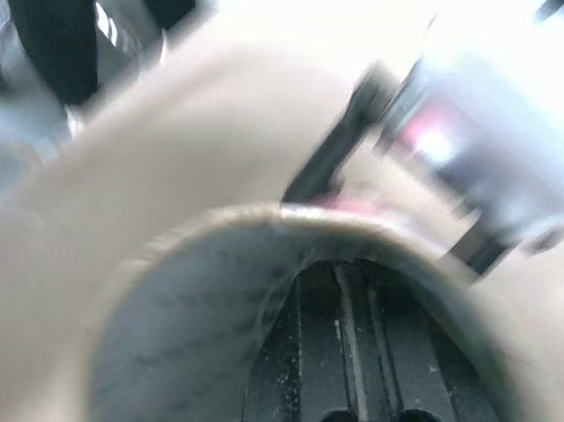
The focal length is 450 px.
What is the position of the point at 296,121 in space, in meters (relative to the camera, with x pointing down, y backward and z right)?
(-0.047, -0.236, 0.008)

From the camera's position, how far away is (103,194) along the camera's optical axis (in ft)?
0.666

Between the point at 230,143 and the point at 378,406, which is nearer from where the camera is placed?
the point at 378,406

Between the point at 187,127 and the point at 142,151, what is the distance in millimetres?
25

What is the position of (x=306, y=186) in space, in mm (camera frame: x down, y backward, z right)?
(-6, -112, 6)

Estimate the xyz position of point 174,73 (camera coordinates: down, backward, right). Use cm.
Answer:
(-7.1, -23.9, -5.6)

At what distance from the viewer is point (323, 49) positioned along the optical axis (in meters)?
0.264

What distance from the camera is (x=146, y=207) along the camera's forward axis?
0.667 ft

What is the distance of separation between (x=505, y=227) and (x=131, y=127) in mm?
181

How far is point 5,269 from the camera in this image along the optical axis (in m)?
0.183

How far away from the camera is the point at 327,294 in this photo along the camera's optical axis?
72mm

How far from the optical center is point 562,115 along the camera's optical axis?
7.3 cm

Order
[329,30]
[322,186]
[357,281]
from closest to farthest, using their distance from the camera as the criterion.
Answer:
[357,281] → [322,186] → [329,30]

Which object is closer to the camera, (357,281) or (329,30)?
(357,281)

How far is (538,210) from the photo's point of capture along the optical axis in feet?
0.288

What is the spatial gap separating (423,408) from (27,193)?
0.640 ft

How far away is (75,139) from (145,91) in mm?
42

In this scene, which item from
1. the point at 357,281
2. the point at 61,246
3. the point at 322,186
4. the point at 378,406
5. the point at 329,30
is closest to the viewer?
the point at 378,406

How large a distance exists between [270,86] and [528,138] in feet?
0.599

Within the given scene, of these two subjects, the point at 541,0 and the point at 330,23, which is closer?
the point at 541,0

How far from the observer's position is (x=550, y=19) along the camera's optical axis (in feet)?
0.237

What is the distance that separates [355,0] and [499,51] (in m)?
0.237

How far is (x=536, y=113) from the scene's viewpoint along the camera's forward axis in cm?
7.5
